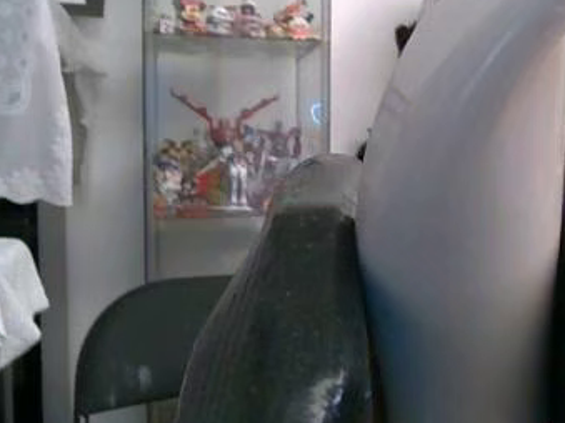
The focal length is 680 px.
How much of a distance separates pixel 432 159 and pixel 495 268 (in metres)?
0.012

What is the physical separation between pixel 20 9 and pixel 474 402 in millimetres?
1311

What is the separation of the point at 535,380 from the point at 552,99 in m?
0.030

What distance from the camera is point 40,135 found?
49.02 inches

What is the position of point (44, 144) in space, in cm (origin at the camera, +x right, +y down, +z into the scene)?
(-42.0, -12.3, 124.9)

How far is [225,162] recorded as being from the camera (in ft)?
4.730

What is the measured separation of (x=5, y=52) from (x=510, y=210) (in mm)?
1299

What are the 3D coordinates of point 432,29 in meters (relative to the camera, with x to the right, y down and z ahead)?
(0.014, -0.017, 0.058)

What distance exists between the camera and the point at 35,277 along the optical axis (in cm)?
117.8

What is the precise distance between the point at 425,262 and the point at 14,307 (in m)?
1.078

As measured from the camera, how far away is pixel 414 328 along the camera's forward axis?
65 millimetres

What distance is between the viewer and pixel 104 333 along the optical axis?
97.1cm

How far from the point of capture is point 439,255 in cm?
6.1

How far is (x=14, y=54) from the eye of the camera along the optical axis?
48.24 inches

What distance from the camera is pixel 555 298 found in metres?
0.066

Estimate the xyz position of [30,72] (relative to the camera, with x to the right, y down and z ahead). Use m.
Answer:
(-0.439, -0.248, 1.231)

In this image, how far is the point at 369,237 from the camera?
0.066m
